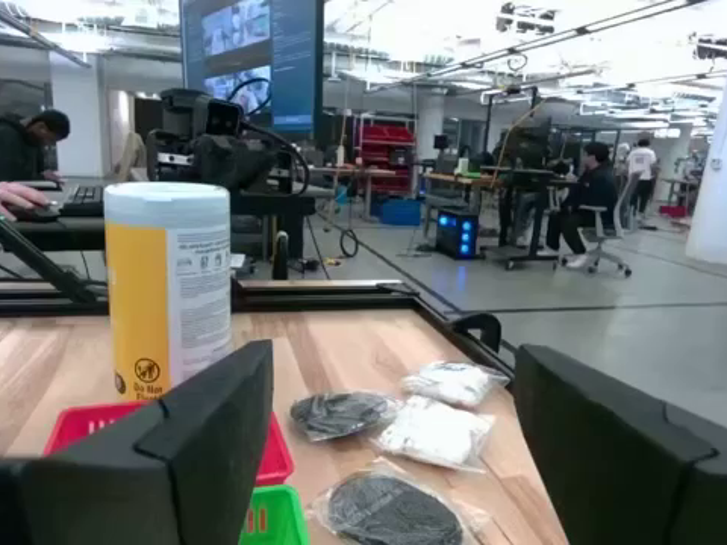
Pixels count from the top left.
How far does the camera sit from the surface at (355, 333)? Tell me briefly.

About 0.70 metres from the camera.

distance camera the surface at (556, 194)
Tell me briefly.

About 5.57 metres from the camera.

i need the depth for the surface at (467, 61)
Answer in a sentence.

Its depth is about 5.87 metres.

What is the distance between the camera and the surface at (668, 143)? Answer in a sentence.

It's 6.19 metres away.

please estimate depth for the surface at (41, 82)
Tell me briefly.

5.04 metres from the camera.

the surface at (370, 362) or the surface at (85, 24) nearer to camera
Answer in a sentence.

The surface at (370, 362) sits closer.

